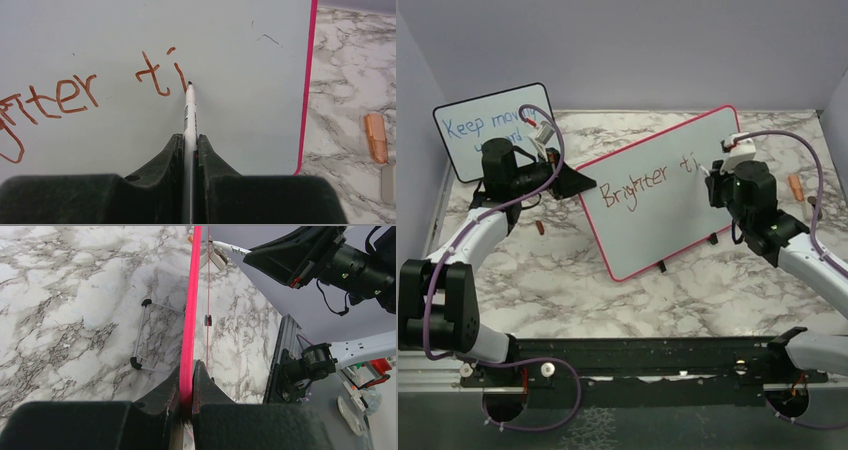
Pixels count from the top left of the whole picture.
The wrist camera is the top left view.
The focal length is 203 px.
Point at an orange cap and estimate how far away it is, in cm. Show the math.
Pixel: (375, 137)
Opposite edges: (372, 113), (380, 163)
Size in the image = √((380 − 372)² + (163 − 113)²) = 51 px
Actual size ≈ 8.6 cm
Distance from the camera = focal length × actual size ÷ size in the image = 203 × 8.6 ÷ 51 = 34.2 cm
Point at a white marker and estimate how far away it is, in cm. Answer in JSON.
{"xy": [190, 107], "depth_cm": 15.7}
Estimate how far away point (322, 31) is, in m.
0.435
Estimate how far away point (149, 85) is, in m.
0.188
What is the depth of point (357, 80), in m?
0.392
